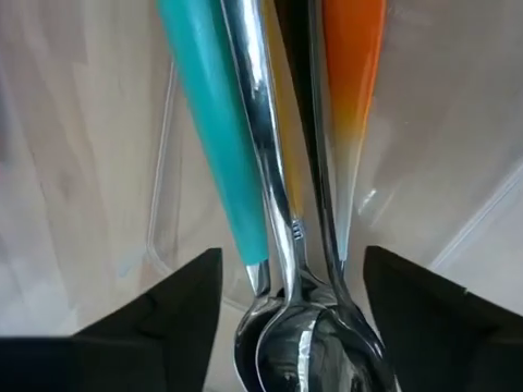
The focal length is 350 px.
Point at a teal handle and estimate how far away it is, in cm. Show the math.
Pixel: (217, 131)
Edge pixels: (198, 135), (246, 120)
Apparent size = sqrt((246 - 198)^2 + (135 - 120)^2) = 50 px
Physical size ≈ 1.3 cm
Distance = focal length * physical size / apparent size = 350 * 1.3 / 50 = 9.1 cm
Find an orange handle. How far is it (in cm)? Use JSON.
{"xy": [351, 76], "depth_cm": 9.4}
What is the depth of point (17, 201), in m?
0.205
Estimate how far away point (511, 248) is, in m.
0.125
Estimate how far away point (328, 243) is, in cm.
10.5
